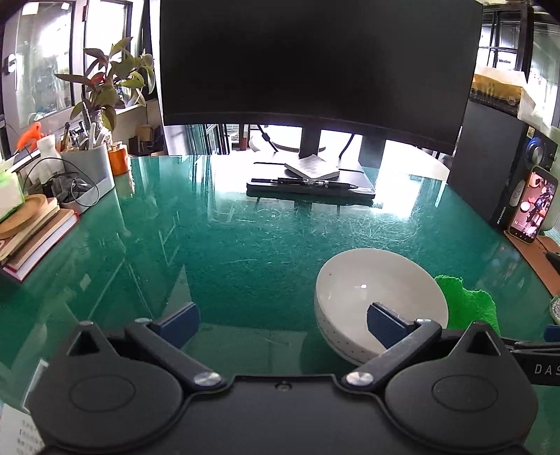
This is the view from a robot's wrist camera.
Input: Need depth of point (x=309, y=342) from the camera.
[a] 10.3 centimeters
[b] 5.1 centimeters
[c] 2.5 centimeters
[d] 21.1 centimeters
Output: [d] 21.1 centimeters
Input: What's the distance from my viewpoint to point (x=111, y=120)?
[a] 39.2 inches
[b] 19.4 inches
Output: [b] 19.4 inches
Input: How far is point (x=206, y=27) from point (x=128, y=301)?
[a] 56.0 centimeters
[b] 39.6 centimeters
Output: [b] 39.6 centimeters
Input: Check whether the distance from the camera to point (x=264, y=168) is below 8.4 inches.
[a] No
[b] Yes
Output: [a] No
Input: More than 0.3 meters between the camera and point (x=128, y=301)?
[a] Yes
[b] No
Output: [b] No
